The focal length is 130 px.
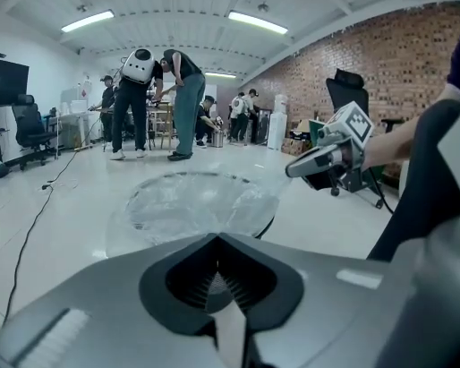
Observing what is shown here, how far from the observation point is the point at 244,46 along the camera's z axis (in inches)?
109.03

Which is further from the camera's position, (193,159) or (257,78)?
(257,78)

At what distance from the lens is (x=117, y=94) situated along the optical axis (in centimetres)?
105.2

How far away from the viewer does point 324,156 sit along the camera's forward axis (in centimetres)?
21.6

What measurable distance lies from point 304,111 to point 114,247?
132.82 inches

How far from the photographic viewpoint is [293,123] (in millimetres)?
2396

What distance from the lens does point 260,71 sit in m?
3.623

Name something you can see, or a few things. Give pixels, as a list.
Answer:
- bag (195, 206)

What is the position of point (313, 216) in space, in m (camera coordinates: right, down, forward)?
(0.432, 0.172, 0.644)

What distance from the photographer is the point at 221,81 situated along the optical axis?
4340 millimetres

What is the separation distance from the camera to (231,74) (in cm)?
424.0

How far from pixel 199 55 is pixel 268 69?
7.500ft

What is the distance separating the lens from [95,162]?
46.01 inches

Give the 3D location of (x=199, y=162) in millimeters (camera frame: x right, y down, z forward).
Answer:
(-332, -237, 1453)

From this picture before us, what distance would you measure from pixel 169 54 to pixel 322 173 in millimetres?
1945

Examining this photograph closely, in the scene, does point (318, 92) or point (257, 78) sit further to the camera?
point (257, 78)

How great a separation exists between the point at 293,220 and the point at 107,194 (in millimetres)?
1023

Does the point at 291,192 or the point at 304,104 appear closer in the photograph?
the point at 291,192
